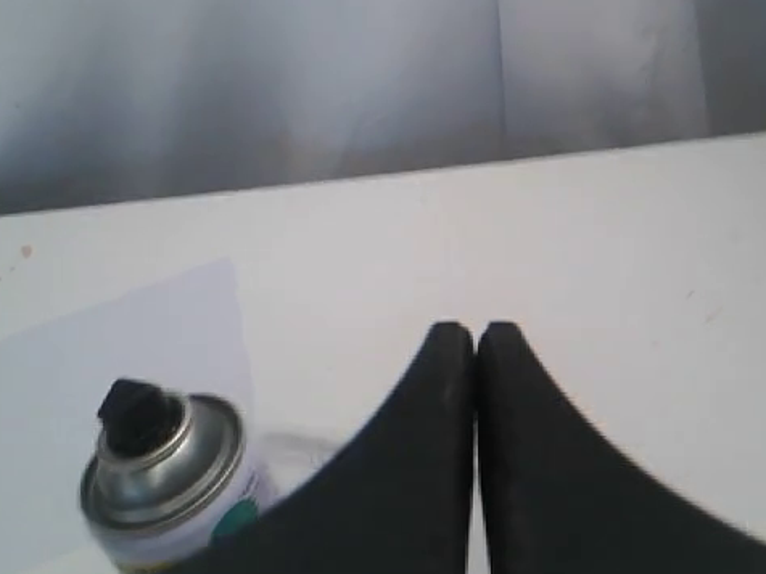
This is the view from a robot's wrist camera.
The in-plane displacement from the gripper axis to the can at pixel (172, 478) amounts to 96 millimeters to the left and 104 millimeters down.
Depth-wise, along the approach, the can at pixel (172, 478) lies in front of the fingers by 117 millimeters.
